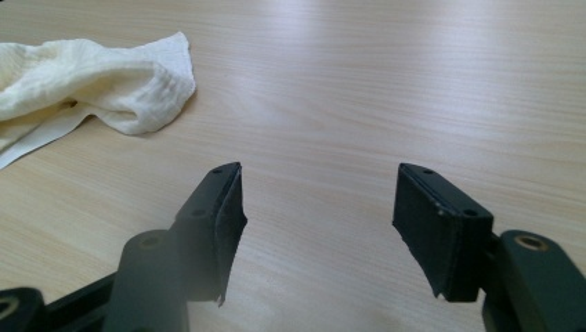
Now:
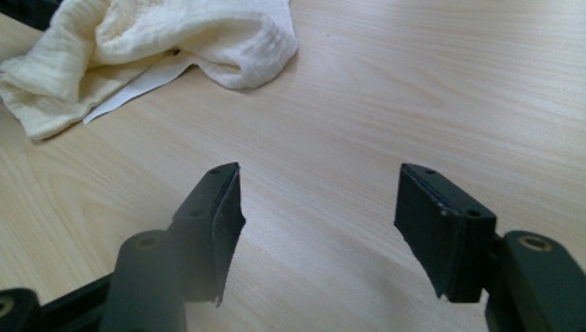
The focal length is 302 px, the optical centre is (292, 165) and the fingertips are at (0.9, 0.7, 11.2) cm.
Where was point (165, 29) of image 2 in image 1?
[52, 83]
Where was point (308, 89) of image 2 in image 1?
[207, 128]
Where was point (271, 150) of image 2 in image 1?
[170, 189]
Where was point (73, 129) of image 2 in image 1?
out of view
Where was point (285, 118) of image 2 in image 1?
[183, 157]
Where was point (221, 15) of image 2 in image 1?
[111, 66]
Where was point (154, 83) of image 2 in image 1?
[48, 137]
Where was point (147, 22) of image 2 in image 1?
[33, 77]
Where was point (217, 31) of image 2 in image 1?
[112, 80]
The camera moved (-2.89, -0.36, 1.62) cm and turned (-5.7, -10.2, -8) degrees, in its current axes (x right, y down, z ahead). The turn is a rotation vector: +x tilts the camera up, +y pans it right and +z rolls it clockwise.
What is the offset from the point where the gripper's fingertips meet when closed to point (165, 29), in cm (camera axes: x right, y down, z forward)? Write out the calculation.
In image 1: (52, 83)
Lens distortion: small
Without the rotation = (52, 83) rotated by (5.7, 10.2, 8) degrees = (137, 34)
Disparity in x = 137 − 165 = -28 px
Pixels from centre = 137 − 292 = -155 px
Depth = (focal length × move right − pixels from centre × move ahead) ÷ disparity = (302 × (-2.89) − (-155) × 1.62) ÷ (-28) = (-872.78 − (-251.1)) ÷ (-28) = -621.68 ÷ (-28) = 22.2 cm
Right of the camera ≈ -9.5 cm
Down from the camera ≈ -10.1 cm
From the fingertips = (right, down, depth) − fingertips = (-9.5, -10.1, 22.2) − (0.9, 0.7, 11.2) = (-10.4, -10.8, 11.0) cm
Would closing now pinch that exact spot? no
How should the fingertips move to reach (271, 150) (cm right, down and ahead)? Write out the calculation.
In image 1: (170, 189)
Lens distortion: small
Without the rotation = (170, 189) rotated by (5.7, 10.2, 8) degrees = (229, 146)
Disparity in x = 229 − 271 = -42 px
Pixels from centre = 229 − 292 = -63 px
Depth = (focal length × move right − pixels from centre × move ahead) ÷ disparity = (302 × (-2.89) − (-63) × 1.62) ÷ (-42) = (-872.78 − (-102.06)) ÷ (-42) = -770.72 ÷ (-42) = 18.4 cm
Right of the camera = (x − centre x) × depth ÷ focal length = (271 − 292) × 18.4 ÷ 302 = -1.3 cm
Down from the camera = (y − centre y) × depth ÷ focal length = (150 − 165) × 18.4 ÷ 302 = -0.9 cm
From the fingertips = (right, down, depth) − fingertips = (-1.3, -0.9, 18.4) − (0.9, 0.7, 11.2) = (-2.2, -1.6, 7.2) cm
Would closing now pinch that exact spot? no
